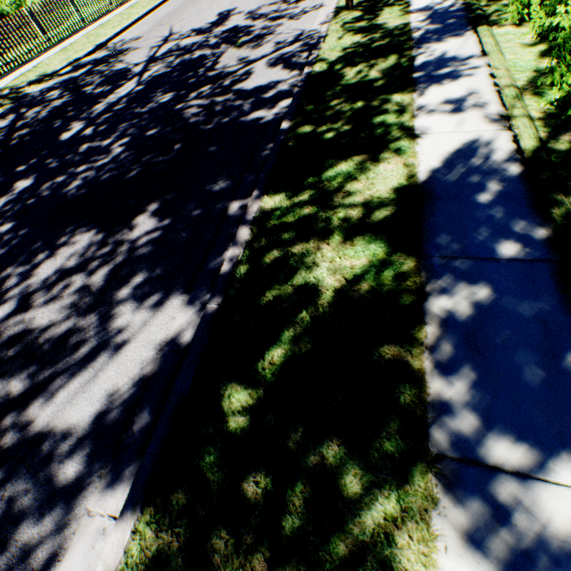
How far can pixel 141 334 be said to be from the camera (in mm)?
3080

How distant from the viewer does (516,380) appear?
211 centimetres

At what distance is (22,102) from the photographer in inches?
338

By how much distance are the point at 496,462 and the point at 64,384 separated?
3.76 m

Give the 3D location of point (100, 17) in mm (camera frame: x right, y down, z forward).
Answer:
(-9185, -13301, 14164)

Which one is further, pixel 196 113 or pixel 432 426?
pixel 196 113

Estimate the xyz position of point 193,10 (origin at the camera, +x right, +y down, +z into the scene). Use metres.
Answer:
(-3.79, -11.29, 11.71)

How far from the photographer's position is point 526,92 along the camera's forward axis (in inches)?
169

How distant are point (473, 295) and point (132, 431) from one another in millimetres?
3245

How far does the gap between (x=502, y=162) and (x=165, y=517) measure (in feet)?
15.9

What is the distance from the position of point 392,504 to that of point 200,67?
966 cm

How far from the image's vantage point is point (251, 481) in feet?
6.71

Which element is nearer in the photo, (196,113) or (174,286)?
(174,286)

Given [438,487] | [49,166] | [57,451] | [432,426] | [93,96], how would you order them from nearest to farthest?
1. [438,487]
2. [432,426]
3. [57,451]
4. [49,166]
5. [93,96]

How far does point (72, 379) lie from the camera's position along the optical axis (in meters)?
2.91

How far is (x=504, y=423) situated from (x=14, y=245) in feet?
21.0

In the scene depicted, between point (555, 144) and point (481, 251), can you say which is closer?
point (481, 251)

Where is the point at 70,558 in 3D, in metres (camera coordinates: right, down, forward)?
(-1.57, 1.99, 2.07)

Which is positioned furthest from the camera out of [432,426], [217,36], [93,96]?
[217,36]

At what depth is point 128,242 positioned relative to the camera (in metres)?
3.99

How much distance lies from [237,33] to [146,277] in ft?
30.2

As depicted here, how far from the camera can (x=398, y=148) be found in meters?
3.92

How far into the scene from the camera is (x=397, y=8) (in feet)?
23.4
